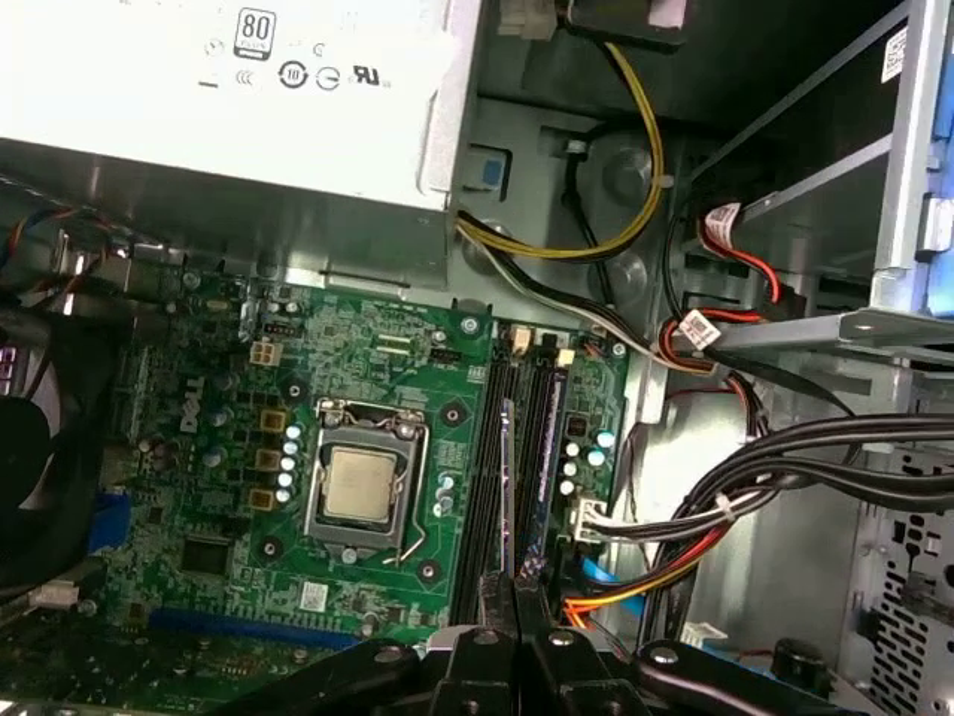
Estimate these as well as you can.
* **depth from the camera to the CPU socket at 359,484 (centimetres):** 27.4
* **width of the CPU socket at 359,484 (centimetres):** 5.0
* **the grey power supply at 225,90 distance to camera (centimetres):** 13.8
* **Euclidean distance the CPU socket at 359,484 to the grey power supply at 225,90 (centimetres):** 18.1
